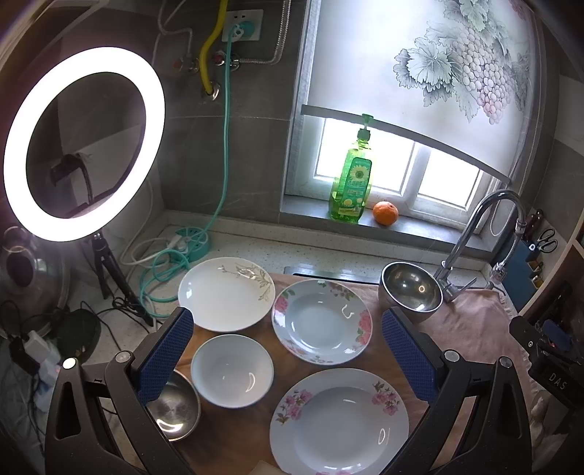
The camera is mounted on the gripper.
**Say how much deeper the spot at x=380, y=161 sits than the spot at x=441, y=317.**
roughly 0.209 metres

**Say how much deeper the spot at x=423, y=149 sits than the spot at x=450, y=138.**
roughly 0.088 metres

**Say how much deeper the spot at x=309, y=220 sits than the spot at x=258, y=280.**
roughly 0.150 metres

